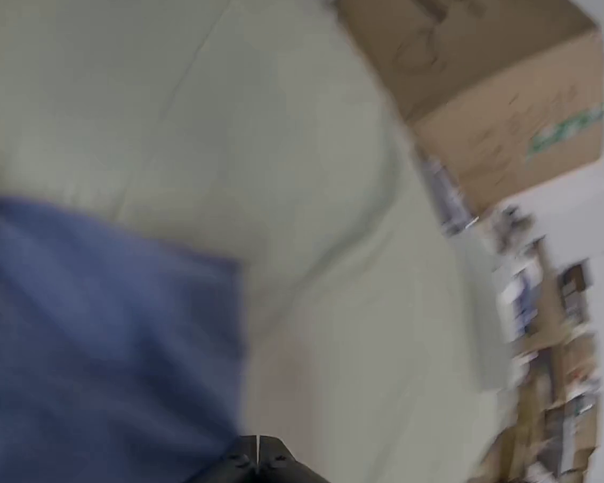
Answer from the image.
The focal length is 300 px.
Question: hey which is further back, the spot at [252, 107] or the spot at [377, 98]
Answer: spot at [377, 98]

Question: Can you see whether the spot at [82, 198] or the spot at [268, 305] is farther from the camera?
Answer: spot at [268, 305]

Question: Let me know whether the spot at [410, 456] is farther from the camera than 30 cm. (yes/no)
Answer: No

Question: Compute the depth of the spot at [411, 166] in camera coordinates. In centimeters, please. Just the number.
Answer: 44.5

Question: Camera distance of the spot at [36, 95] in centimeters? Just the number.
Answer: 9.9

Question: Estimate the real-world distance between the spot at [252, 107] and the spot at [411, 166]. In centimeters, please. Just the number.
Answer: 31.3

